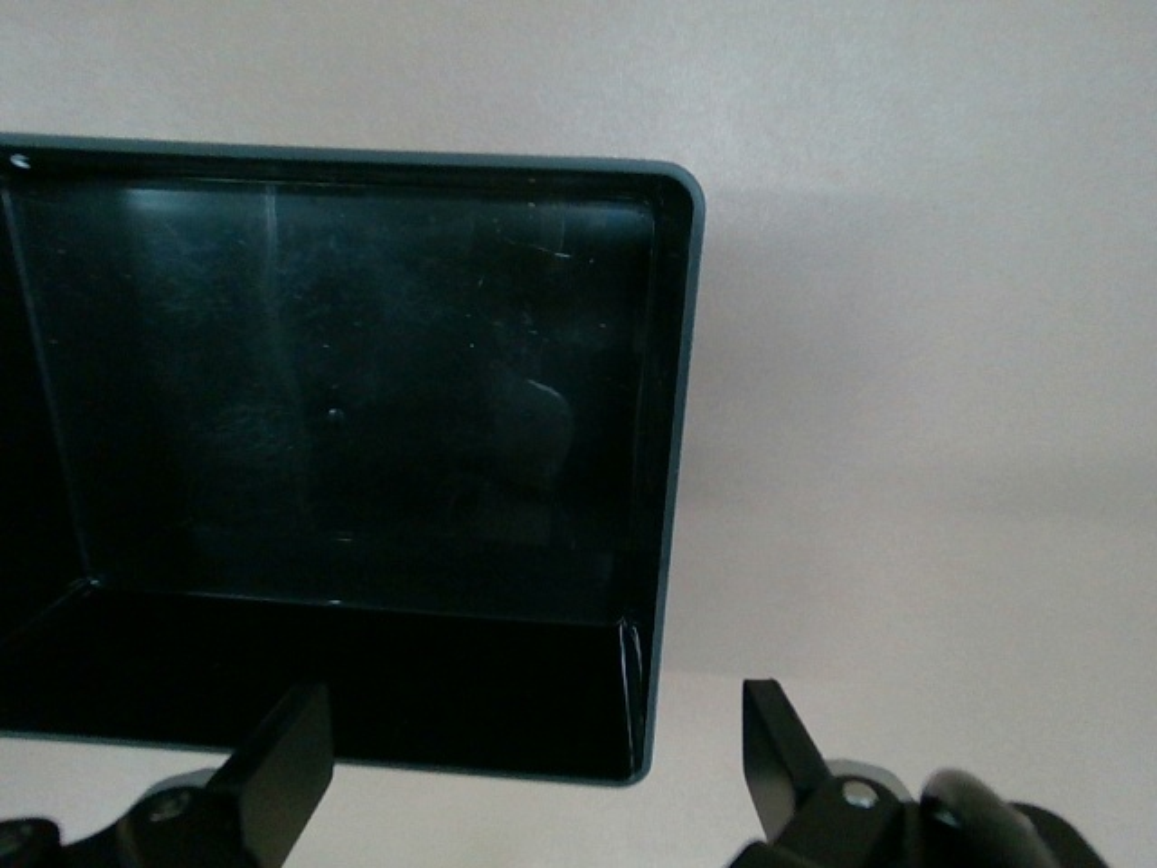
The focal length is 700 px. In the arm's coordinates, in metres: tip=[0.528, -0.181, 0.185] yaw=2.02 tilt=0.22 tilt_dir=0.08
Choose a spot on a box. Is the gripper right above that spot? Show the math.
Box: pixel (344, 405)
Where the gripper would land: (589, 430)
Error right in the image ≈ -0.124 m
Error up in the image ≈ 0.011 m
Image right, in the arm's axes = (cos(yaw), sin(yaw)) = (cos(2.02), sin(2.02)) = (-0.434, 0.901)
Image up, in the arm's axes = (-sin(yaw), cos(yaw)) = (-0.901, -0.434)
Move = error right × image right + error up × image up = -0.124 × (-0.434, 0.901) + 0.011 × (-0.901, -0.434) = (0.044, -0.116) m
New position = tip + move = (0.528, -0.181) + (0.044, -0.116) = (0.572, -0.297) m
Length of the move = √(0.044² + (-0.116)²) = 0.124 m
Lined up (within 0.02 m)? 0.124 ≥ 0.02, so no
